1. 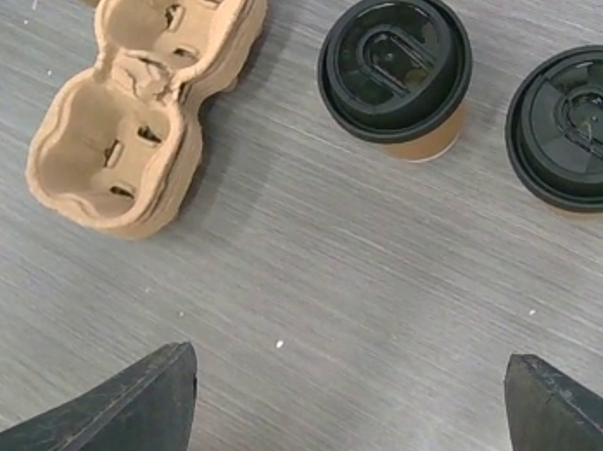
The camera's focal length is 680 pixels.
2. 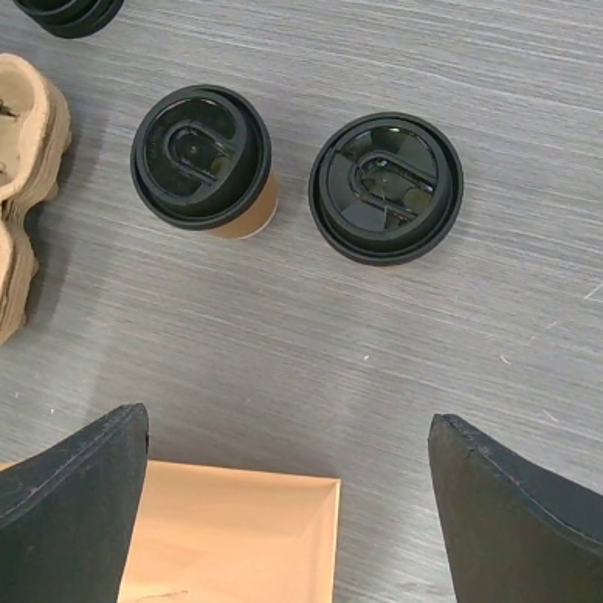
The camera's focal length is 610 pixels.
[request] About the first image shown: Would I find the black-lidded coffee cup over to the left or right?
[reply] right
